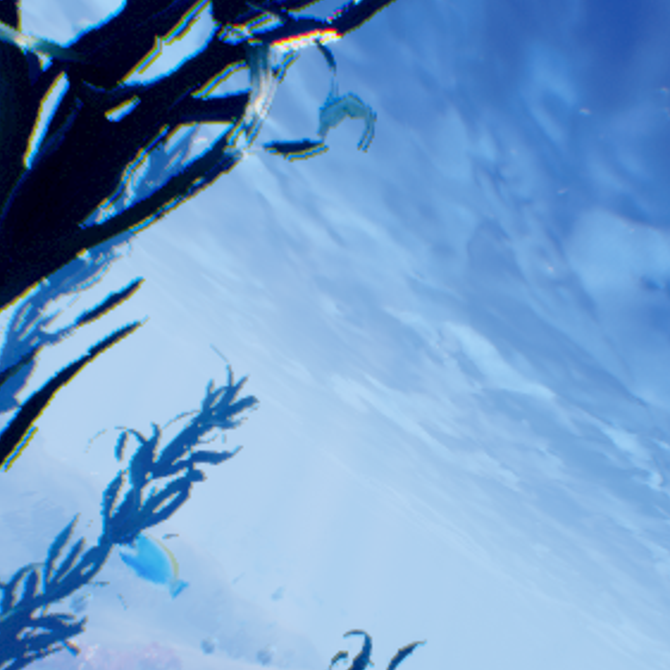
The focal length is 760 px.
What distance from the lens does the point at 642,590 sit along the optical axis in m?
29.6

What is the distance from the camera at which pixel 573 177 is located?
460 inches

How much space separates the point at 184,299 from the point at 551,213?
3644 cm

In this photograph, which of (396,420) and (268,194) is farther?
(396,420)

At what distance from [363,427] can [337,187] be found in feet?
85.6

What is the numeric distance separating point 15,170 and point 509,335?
16.7 metres

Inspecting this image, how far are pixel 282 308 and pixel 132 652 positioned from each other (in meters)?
15.6

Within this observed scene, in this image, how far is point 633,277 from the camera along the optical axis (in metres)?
12.5

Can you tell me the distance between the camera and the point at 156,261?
140ft

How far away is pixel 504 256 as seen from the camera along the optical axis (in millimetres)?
15107

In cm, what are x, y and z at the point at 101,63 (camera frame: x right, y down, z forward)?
(-57, -65, 217)

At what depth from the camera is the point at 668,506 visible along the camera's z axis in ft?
64.6

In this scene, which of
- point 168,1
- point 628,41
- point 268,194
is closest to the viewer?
point 168,1

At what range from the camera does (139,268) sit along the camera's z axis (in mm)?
48871

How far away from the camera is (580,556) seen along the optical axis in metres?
32.4

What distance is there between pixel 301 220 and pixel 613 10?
1328 cm

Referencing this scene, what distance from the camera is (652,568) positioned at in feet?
85.0

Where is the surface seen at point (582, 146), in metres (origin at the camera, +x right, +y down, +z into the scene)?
(3.48, -2.52, 10.99)

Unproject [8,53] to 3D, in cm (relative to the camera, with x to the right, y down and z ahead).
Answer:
(-70, -59, 191)

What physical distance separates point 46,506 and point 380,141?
696 inches

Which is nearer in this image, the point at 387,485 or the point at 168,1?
the point at 168,1

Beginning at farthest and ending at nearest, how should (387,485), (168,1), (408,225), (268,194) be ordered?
(387,485) > (268,194) > (408,225) > (168,1)

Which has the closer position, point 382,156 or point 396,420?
point 382,156
